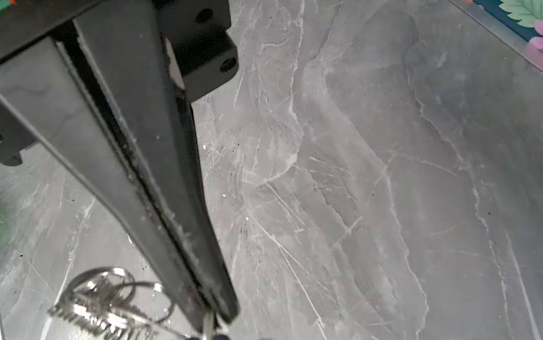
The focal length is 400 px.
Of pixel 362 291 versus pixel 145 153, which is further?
pixel 362 291

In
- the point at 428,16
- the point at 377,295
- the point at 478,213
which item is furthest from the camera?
the point at 428,16

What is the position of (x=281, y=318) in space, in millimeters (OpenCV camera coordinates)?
(7, 142, 436)

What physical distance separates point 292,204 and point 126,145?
394mm

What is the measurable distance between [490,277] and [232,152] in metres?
0.294

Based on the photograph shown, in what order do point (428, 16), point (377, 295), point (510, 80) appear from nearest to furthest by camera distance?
point (377, 295) → point (510, 80) → point (428, 16)

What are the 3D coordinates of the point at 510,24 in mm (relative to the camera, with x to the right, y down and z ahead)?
(315, -187, 585)

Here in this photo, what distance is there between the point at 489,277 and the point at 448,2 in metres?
0.355

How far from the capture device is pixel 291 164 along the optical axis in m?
0.506

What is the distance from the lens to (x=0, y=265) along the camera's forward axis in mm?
466

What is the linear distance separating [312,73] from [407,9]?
0.168 meters

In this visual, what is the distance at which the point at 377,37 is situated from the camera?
1.893 feet

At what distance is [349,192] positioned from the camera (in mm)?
488

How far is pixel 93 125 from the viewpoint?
94 mm

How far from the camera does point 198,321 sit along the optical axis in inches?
3.86

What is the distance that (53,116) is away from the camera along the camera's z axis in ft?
0.300

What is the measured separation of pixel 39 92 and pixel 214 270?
0.061 metres

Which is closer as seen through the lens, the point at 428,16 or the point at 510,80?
the point at 510,80

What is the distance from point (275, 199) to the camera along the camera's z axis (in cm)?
48.8

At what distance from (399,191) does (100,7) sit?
437 millimetres

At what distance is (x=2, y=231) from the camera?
482 mm

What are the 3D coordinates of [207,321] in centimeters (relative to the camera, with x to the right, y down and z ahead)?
(-1.6, 3.4, 9.9)
